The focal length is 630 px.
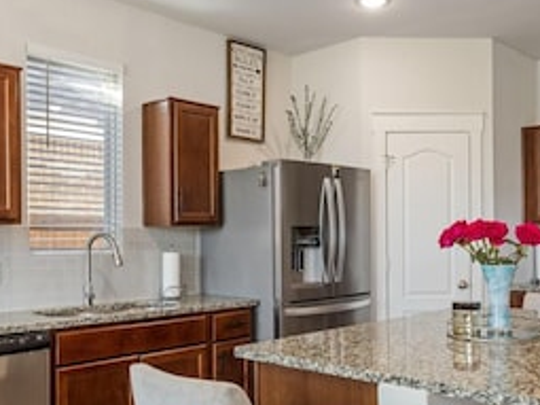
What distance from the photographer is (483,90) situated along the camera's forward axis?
14.9ft

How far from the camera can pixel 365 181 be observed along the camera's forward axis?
440cm

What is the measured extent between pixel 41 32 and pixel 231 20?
4.00ft

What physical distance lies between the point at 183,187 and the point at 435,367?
8.19ft

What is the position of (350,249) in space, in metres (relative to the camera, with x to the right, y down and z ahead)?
(0.55, 0.32, 4.20)

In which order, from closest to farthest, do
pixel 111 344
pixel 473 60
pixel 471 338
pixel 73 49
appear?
pixel 471 338
pixel 111 344
pixel 73 49
pixel 473 60

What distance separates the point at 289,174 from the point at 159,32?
132 cm

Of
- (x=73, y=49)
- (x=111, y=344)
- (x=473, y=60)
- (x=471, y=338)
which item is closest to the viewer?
(x=471, y=338)

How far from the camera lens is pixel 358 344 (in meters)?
2.10

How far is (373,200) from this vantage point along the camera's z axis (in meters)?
4.54

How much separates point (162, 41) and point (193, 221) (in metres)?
1.21

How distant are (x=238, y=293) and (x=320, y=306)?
0.53 metres

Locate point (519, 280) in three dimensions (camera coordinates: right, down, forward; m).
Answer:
(2.00, 0.63, 4.86)

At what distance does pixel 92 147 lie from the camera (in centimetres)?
391

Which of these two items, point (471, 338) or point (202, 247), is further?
point (202, 247)

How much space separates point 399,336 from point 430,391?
0.76m

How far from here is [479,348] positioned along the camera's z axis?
200cm

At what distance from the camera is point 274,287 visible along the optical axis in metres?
3.77

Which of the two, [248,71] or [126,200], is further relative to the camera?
[248,71]

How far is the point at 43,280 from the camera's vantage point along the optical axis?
11.8ft

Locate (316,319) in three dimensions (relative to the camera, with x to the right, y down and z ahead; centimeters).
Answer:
(30, 74, 392)

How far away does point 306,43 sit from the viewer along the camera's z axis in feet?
15.7

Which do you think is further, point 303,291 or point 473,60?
point 473,60
